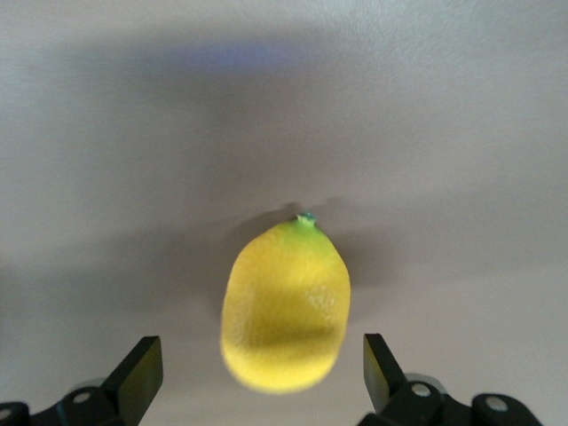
Guess how far the lemon is from the lens. Measure in centimeters. Just the number. It may not be in the frame, in which case answer not visible.

14.7

Distance from camera: which is greater, the surface at (204,33) or the surface at (485,298)?

surface at (485,298)

Let me know whether the surface at (445,380) is farther from the camera than 10 cm. Write 1 for yes and 0 for no.

1

